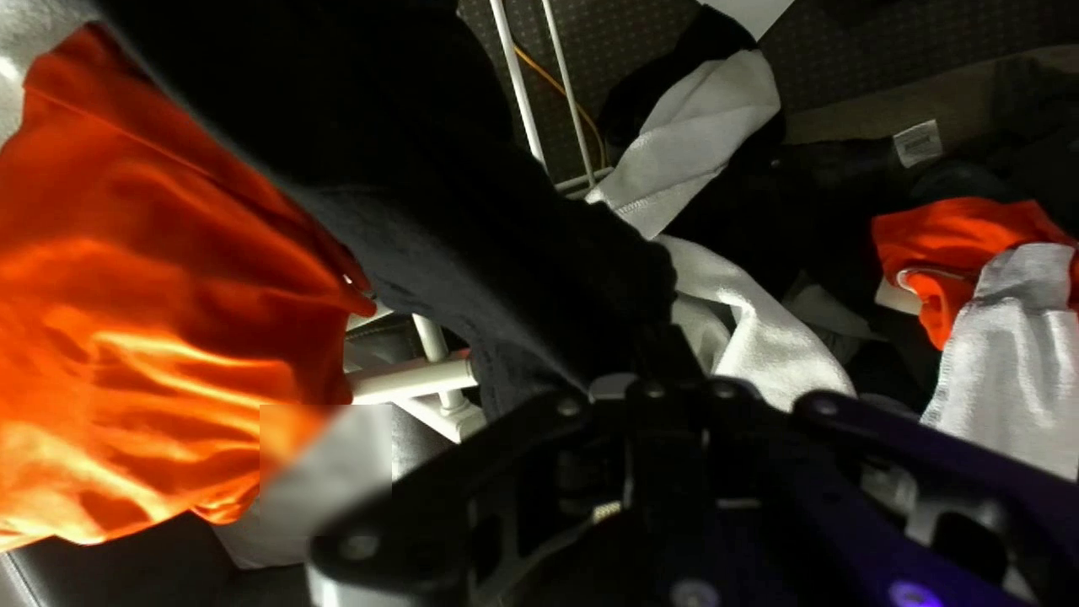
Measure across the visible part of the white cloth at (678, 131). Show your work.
Real size ≈ 9.3 cm
Opposite edges: (654, 108), (719, 171)
Apparent size = sqrt((719 - 654)^2 + (171 - 108)^2) = 91 px
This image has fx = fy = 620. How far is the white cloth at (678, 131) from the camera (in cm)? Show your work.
Distance = focal length * real size / apparent size = 620 * 9.3 / 91 = 63.4 cm
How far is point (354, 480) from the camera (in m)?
1.061
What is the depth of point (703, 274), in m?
0.582
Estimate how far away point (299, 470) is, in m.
1.078
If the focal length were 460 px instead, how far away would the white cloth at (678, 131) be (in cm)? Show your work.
Distance = focal length * real size / apparent size = 460 * 9.3 / 91 = 47.0 cm
